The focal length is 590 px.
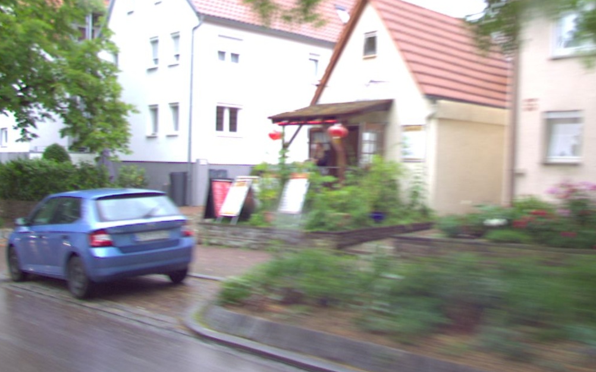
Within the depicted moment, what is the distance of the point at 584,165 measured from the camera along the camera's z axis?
1156 centimetres

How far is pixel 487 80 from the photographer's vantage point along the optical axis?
16248mm

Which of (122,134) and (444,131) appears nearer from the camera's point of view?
(444,131)

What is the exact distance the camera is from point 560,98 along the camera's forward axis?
11917mm

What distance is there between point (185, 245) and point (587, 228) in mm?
5725

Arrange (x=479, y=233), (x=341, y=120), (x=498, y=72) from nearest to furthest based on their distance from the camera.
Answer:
(x=479, y=233) < (x=341, y=120) < (x=498, y=72)

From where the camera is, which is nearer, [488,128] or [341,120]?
[341,120]

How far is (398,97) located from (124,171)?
14.4 metres

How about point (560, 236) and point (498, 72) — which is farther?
point (498, 72)

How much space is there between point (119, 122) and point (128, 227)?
1150 cm

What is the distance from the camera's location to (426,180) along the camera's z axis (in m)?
13.9

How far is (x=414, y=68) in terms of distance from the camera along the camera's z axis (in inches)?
550

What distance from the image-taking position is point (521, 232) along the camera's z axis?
32.6 feet

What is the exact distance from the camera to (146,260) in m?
8.22

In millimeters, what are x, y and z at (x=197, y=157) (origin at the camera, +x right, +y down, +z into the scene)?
(-3504, -993, 21341)

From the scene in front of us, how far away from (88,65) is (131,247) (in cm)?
1116

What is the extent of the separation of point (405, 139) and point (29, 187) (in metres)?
13.8

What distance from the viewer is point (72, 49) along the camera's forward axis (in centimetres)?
1953

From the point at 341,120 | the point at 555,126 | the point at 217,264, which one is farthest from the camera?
the point at 341,120

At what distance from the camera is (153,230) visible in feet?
28.1

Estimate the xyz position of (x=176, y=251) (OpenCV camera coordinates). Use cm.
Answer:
(-169, 90, 856)

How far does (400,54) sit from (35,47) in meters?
10.6

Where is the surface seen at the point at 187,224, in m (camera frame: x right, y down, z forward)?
(-1.61, 0.55, 8.89)
